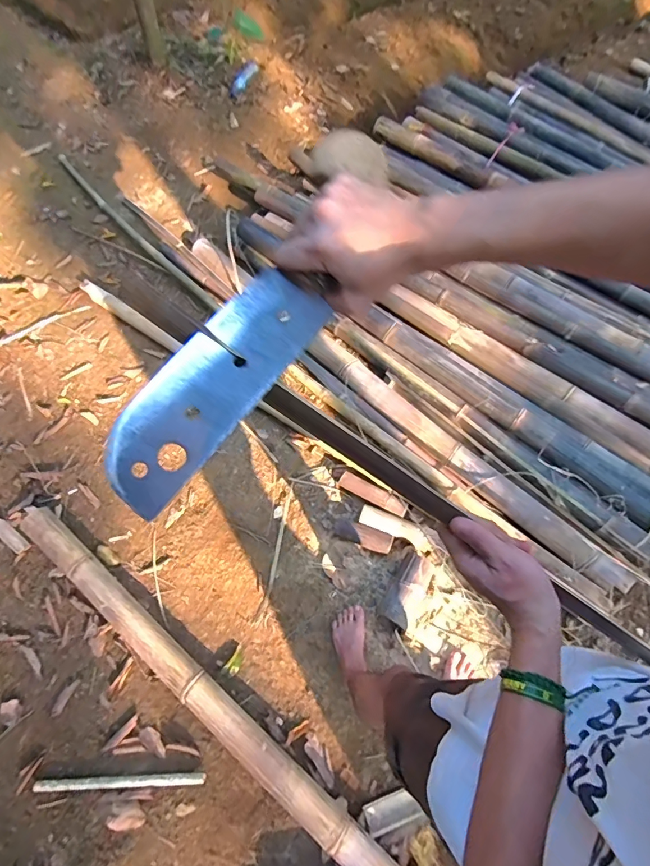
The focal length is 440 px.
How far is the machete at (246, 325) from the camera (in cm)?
34.7
